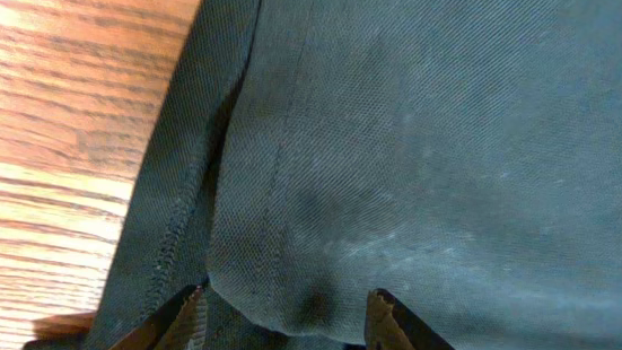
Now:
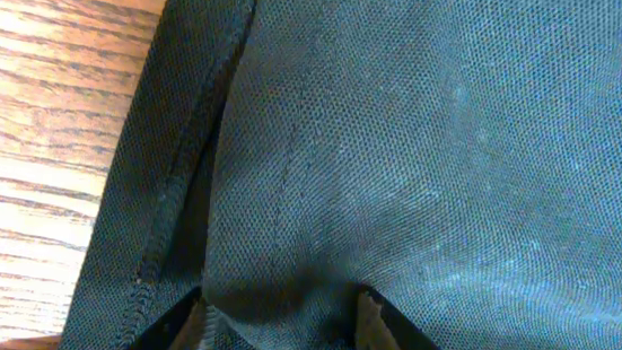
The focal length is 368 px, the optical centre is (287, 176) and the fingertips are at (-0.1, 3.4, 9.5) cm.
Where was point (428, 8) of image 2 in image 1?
[383, 53]
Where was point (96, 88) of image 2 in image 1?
[127, 115]
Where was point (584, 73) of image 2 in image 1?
[504, 103]
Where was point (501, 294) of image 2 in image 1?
[447, 276]
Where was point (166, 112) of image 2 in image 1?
[181, 133]
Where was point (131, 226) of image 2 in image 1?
[152, 223]
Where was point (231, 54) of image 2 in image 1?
[232, 89]
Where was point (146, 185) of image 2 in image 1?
[165, 191]
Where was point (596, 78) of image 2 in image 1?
[513, 107]
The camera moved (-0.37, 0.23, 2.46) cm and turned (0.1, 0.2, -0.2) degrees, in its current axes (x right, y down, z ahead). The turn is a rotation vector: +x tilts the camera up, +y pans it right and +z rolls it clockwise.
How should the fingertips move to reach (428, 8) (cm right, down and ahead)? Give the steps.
In image 1: (383, 53)
Lens distortion: small
Without the rotation = (383, 53) rotated by (-0.1, -0.2, 0.2) degrees = (382, 54)
Disparity in x = 382 − 428 = -46 px
Pixels from centre = 382 − 287 = 95 px
Depth = (focal length × move right − pixels from centre × move ahead) ÷ disparity = (368 × (-0.37) − 95 × 2.46) ÷ (-46) = (-136.16 − 233.7) ÷ (-46) = -369.86 ÷ (-46) = 8.0 cm
Right of the camera = (x − centre x) × depth ÷ focal length = (428 − 287) × 8.0 ÷ 368 = 3.1 cm
Down from the camera = (y − centre y) × depth ÷ focal length = (8 − 176) × 8.0 ÷ 368 = -3.7 cm
From the fingertips = (right, down, depth) − fingertips = (3.1, -3.7, 8.0) − (-0.1, 3.4, 9.5) = (3.2, -7.1, -1.5) cm
Between the fingers? no
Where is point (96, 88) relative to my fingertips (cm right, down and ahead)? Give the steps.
In image 1: (127, 115)
Lens distortion: small
Without the rotation = (127, 115) rotated by (-0.1, -0.2, 0.2) degrees = (126, 115)
Disparity in x = 126 − 96 = 30 px
Pixels from centre = 126 − 287 = -161 px
Depth = (focal length × move right − pixels from centre × move ahead) ÷ disparity = (368 × (-0.37) − (-161) × 2.46) ÷ 30 = (-136.16 − (-396.06)) ÷ 30 = 259.9 ÷ 30 = 8.7 cm
Right of the camera = (x − centre x) × depth ÷ focal length = (96 − 287) × 8.7 ÷ 368 = -4.5 cm
Down from the camera = (y − centre y) × depth ÷ focal length = (88 − 176) × 8.7 ÷ 368 = -2.1 cm
From the fingertips = (right, down, depth) − fingertips = (-4.5, -2.1, 8.7) − (-0.1, 3.4, 9.5) = (-4.4, -5.5, -0.8) cm
Between the fingers? no
